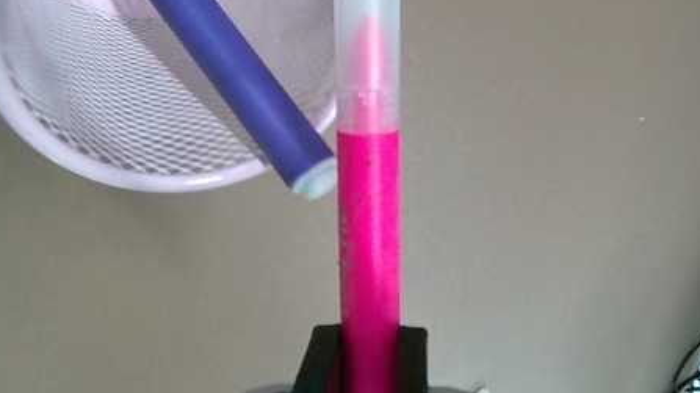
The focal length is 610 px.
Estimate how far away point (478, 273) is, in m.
0.473
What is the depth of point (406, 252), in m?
0.411
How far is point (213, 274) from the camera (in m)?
0.338
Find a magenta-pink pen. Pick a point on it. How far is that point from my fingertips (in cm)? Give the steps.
Where the fingertips would meet: pixel (372, 365), depth: about 16.4 cm
Magenta-pink pen: pixel (368, 146), depth: about 13.7 cm
Ahead = object depth - fingertip depth = 13.7 - 16.4 = -2.7 cm
Right of the fingertips: about 0.1 cm
Down from the fingertips: about -5.9 cm
Total distance = sqrt(ahead^2 + right^2 + down^2) = sqrt((-2.7)^2 + 0.1^2 + (-5.9)^2) = 6.5 cm
